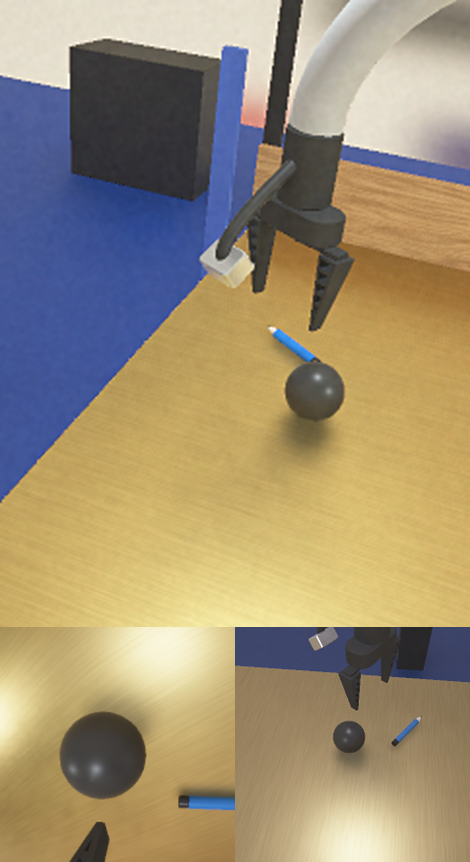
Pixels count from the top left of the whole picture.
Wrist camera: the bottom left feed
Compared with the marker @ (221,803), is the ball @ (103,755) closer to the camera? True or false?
True
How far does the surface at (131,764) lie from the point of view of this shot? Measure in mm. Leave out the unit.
155
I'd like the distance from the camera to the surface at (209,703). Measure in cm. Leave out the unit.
17.4
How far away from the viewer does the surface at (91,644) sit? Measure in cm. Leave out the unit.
17.2
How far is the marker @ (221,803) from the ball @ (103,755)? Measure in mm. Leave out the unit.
135
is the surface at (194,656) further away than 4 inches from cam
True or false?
True
